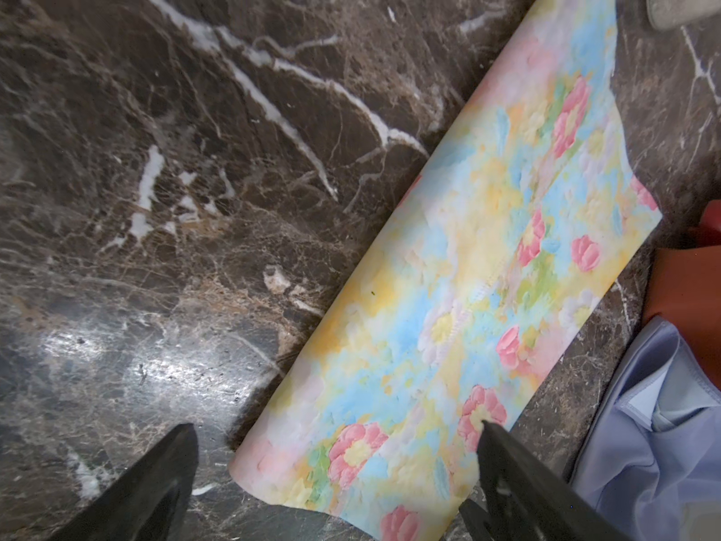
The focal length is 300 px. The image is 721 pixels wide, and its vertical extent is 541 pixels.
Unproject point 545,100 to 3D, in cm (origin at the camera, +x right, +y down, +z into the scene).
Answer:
(12.1, -10.5, 21.0)

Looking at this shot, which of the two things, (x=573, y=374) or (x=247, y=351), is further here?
(x=573, y=374)

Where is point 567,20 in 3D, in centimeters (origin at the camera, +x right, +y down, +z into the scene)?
(13.0, -14.8, 20.2)

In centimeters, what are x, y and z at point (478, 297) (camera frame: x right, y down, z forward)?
(8.6, 1.9, 23.0)

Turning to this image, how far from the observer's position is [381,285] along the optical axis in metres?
0.172

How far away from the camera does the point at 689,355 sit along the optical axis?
14.64 inches

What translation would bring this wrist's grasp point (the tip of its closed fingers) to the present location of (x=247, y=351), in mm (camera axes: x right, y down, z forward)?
(-57, -7, 71)

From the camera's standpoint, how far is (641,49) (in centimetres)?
28.9

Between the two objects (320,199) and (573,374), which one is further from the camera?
(573,374)

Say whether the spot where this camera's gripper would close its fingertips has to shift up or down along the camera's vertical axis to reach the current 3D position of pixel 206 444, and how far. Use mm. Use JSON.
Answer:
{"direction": "down", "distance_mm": 42}

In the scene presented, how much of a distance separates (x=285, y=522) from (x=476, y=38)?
0.327 meters

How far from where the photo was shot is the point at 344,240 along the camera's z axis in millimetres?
182

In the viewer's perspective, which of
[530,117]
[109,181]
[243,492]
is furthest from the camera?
[530,117]

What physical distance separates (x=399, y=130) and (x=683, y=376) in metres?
0.435

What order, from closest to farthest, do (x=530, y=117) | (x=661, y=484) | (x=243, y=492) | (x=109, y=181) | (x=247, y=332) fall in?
(x=109, y=181), (x=247, y=332), (x=243, y=492), (x=530, y=117), (x=661, y=484)

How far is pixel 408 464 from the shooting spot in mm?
231

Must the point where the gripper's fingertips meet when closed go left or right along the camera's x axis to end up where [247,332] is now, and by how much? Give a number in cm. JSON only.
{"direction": "left", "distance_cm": 5.6}

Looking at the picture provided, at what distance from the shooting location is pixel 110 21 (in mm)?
111

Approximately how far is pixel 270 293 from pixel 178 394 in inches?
2.67

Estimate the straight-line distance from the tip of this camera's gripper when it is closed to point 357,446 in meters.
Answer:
0.120

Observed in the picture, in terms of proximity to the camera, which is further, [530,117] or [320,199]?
[530,117]

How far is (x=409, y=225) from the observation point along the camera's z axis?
177mm

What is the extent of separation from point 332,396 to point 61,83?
179 millimetres

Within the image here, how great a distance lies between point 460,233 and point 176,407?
0.613ft

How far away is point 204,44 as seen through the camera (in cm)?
12.8

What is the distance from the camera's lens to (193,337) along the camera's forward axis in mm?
150

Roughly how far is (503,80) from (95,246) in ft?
0.773
